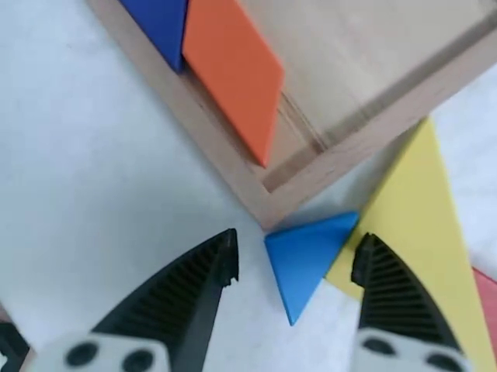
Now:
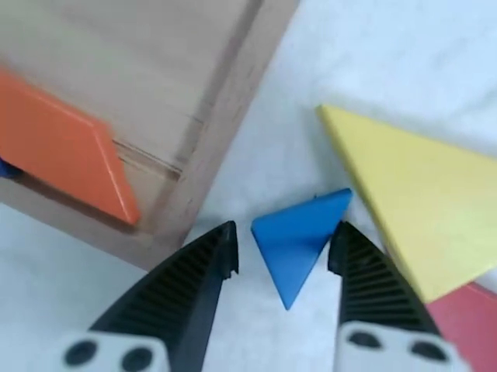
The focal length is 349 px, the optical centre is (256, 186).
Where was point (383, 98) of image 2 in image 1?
out of view
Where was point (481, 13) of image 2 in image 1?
out of view
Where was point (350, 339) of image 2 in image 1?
on the gripper
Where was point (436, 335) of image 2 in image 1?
on the gripper
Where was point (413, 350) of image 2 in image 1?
on the gripper
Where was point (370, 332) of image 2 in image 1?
on the gripper
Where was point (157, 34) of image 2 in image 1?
out of view
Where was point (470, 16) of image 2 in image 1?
out of view
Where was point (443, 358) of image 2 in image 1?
on the gripper
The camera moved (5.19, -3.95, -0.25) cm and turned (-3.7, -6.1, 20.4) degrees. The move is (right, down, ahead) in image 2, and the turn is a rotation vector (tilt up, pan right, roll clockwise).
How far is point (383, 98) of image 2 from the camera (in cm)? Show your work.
Same point in image 1: out of view, so can't triangulate
Estimated depth: about 11.1 cm
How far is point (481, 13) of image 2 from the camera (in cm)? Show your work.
Same point in image 1: out of view, so can't triangulate
Estimated depth: about 10.3 cm
